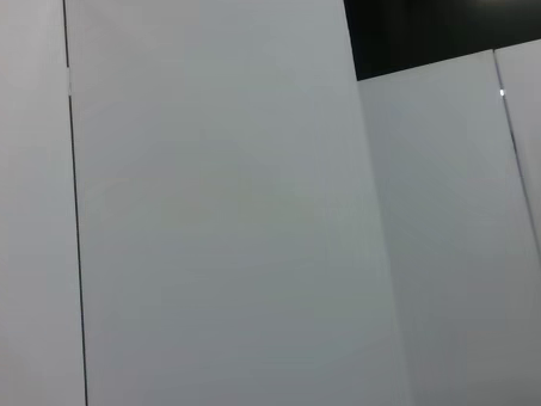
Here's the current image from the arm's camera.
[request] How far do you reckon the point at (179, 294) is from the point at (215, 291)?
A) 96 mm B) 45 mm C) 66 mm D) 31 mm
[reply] B
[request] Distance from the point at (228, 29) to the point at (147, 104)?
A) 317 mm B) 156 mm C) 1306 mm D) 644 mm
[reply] B
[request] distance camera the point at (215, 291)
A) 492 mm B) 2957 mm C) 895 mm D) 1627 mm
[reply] C
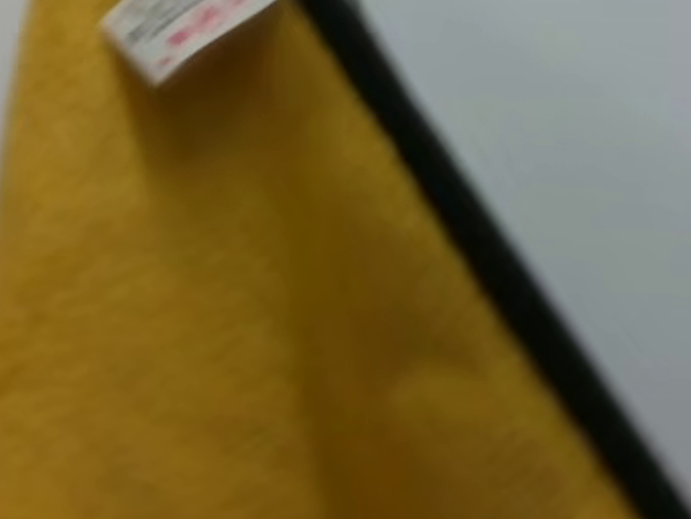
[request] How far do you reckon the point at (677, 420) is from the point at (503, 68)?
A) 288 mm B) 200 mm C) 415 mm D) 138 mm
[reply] B
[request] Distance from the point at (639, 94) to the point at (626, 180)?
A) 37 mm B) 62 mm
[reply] B
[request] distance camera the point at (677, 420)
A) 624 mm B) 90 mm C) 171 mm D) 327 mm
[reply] A
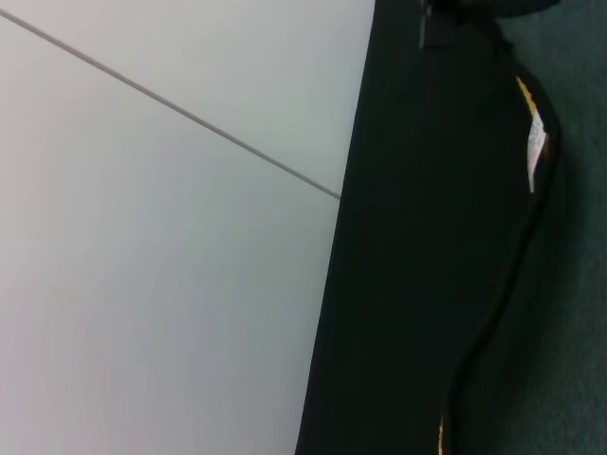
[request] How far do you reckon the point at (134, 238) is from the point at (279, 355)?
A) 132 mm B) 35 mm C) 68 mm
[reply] A
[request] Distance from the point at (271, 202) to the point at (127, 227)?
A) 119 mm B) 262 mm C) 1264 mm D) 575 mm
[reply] A
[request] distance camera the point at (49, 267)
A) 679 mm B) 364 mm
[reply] B
